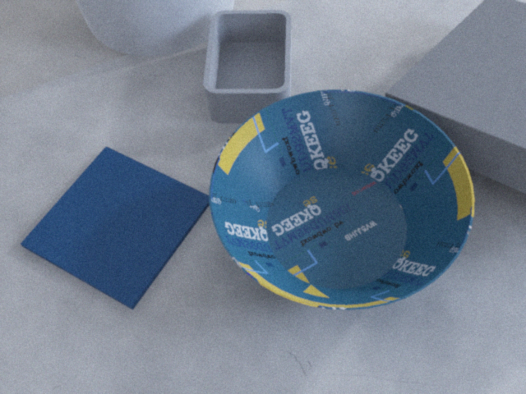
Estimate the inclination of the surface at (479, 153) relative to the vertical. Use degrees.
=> roughly 0°
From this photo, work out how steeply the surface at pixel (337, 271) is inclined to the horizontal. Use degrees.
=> roughly 0°
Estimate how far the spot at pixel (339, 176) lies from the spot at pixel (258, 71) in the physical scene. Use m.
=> roughly 0.101 metres
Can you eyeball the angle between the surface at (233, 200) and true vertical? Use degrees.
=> roughly 35°
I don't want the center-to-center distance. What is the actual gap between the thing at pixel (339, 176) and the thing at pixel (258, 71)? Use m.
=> roughly 0.020 metres
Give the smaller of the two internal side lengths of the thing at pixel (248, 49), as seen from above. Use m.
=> roughly 0.047 metres
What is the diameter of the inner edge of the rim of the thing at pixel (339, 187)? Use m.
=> roughly 0.134 metres
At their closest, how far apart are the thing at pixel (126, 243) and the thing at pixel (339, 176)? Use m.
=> roughly 0.026 metres
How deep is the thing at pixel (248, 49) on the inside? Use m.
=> roughly 0.026 metres
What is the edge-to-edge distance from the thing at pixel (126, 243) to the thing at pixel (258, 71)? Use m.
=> roughly 0.052 metres
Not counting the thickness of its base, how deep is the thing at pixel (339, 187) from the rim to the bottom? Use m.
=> roughly 0.039 metres
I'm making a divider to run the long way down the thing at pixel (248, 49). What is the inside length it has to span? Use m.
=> roughly 0.067 metres
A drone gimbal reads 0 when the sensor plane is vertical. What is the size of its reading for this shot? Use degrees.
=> roughly 57°
